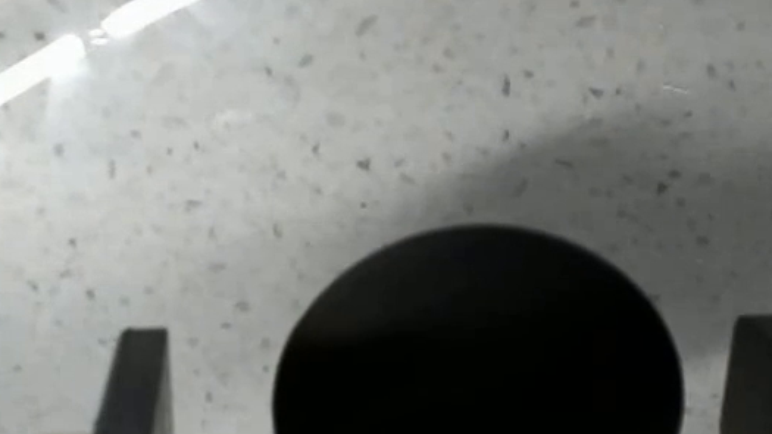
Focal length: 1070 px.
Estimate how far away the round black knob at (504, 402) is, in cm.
14.8
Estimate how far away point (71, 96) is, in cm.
20.7
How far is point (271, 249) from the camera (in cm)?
21.7
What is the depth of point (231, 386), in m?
0.230
